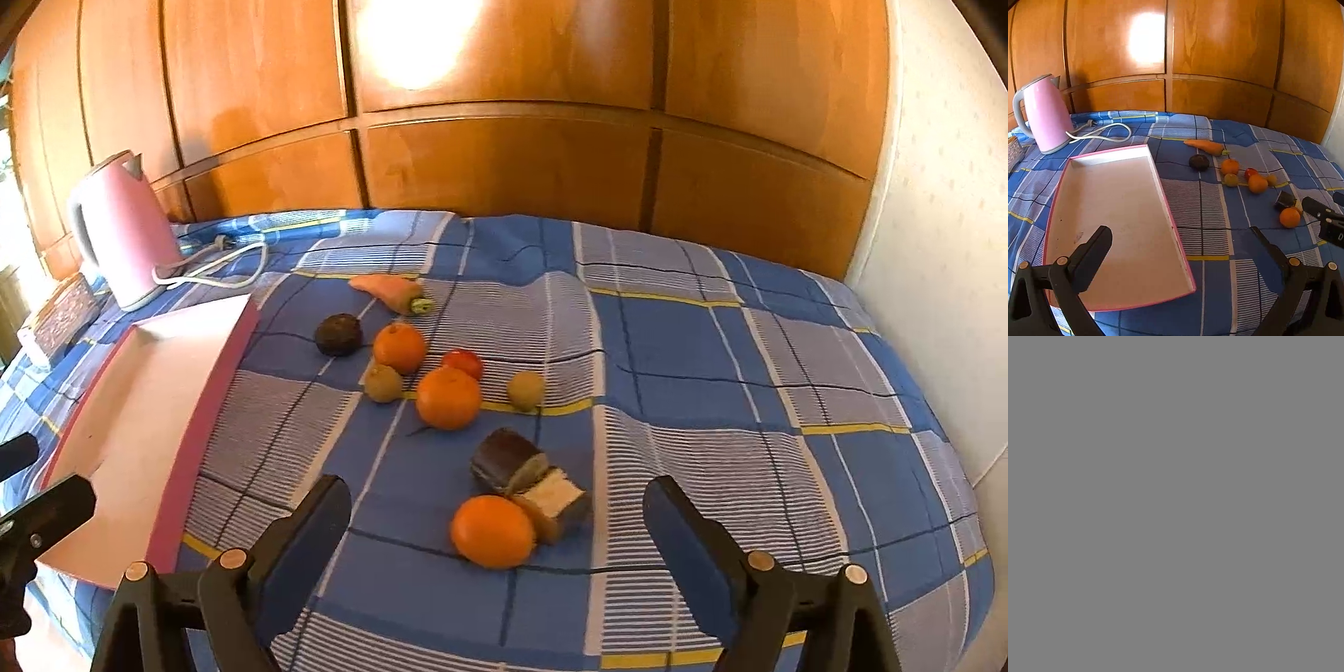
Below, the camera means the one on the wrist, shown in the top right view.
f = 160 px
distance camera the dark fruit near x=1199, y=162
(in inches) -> 12.7 inches.
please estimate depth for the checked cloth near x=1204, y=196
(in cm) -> 26.9 centimetres.
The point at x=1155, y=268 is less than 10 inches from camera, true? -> Yes.
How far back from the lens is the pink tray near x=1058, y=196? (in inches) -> 8.6 inches.
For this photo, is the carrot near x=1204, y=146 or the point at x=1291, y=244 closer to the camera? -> The point at x=1291, y=244.
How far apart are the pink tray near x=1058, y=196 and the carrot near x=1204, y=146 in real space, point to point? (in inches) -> 13.2 inches.
